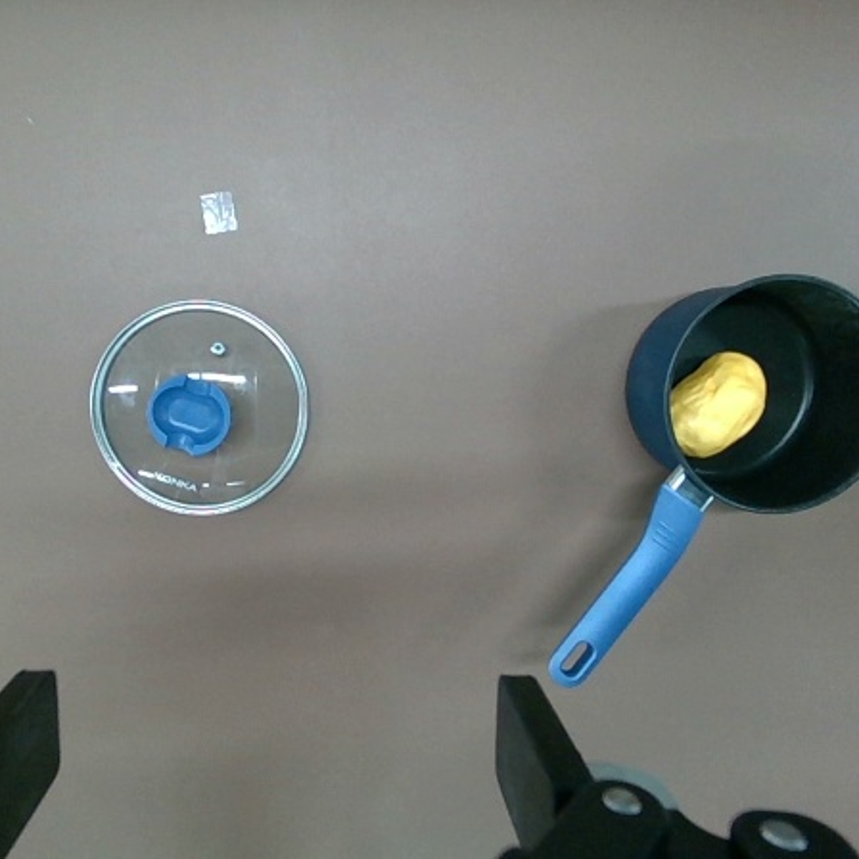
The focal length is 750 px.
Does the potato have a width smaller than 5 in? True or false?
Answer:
True.
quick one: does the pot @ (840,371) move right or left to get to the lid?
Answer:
Left.
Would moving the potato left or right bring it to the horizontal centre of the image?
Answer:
Left.
